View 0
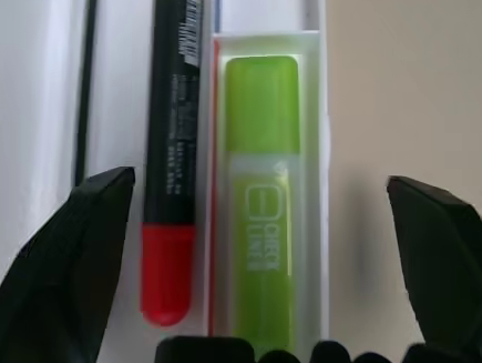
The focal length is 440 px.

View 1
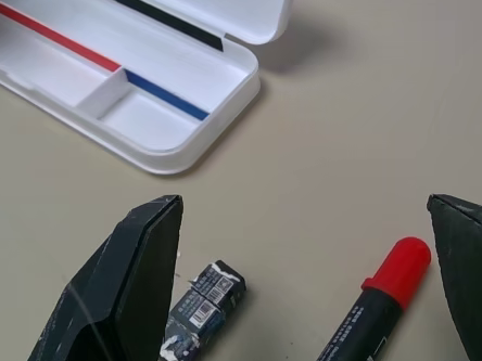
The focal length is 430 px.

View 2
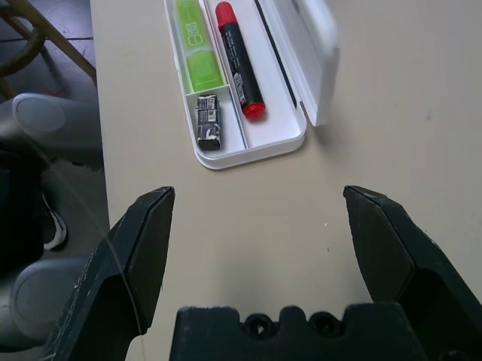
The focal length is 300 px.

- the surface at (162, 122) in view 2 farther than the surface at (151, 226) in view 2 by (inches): 6
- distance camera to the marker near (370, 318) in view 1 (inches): 6
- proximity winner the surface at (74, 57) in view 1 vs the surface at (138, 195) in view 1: surface at (138, 195) in view 1
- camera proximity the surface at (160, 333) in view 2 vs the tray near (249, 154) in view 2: surface at (160, 333) in view 2
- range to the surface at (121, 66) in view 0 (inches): 6
